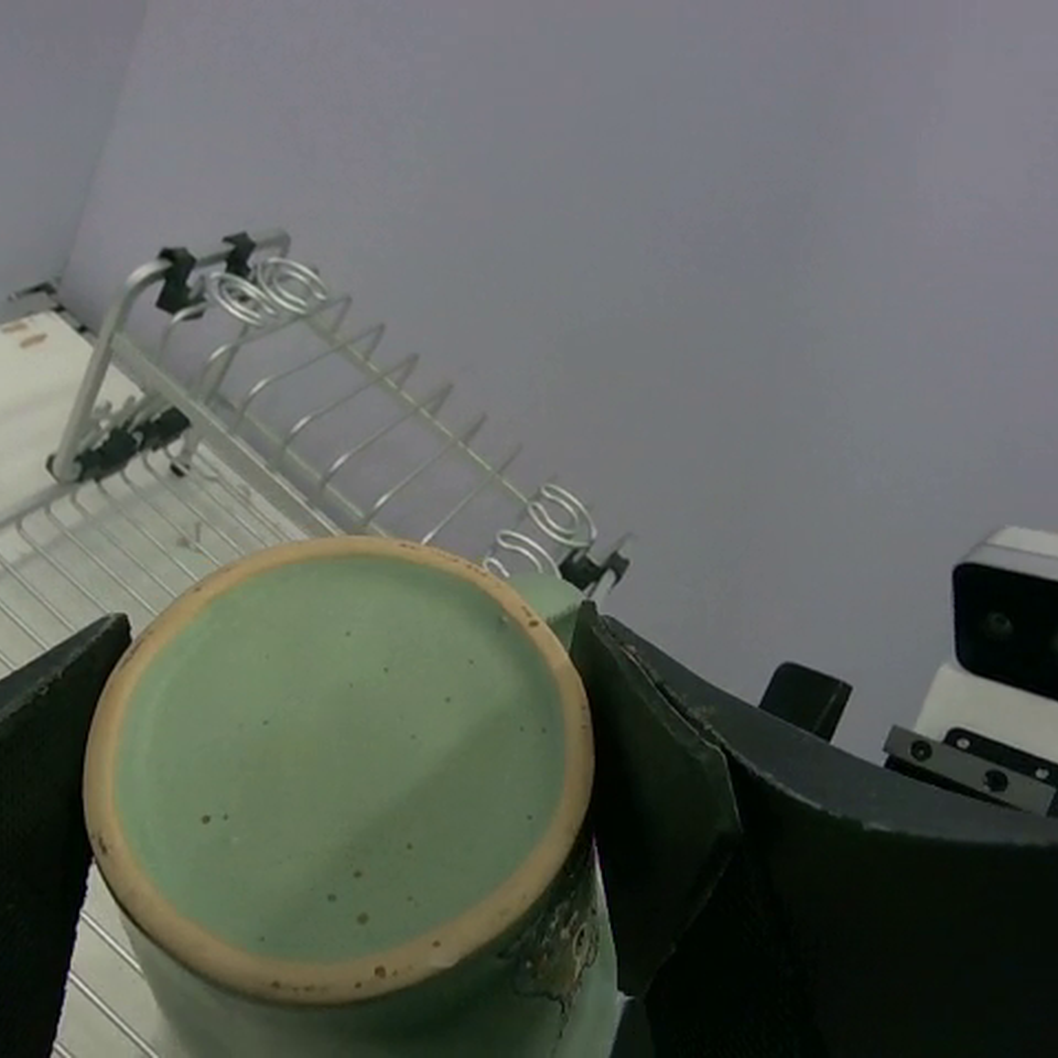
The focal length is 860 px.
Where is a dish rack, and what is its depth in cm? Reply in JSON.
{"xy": [223, 439], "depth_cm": 46.5}
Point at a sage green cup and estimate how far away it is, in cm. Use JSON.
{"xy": [340, 761], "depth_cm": 11.8}
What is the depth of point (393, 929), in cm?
10.4
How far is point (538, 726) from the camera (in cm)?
11.7
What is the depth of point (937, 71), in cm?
48.0
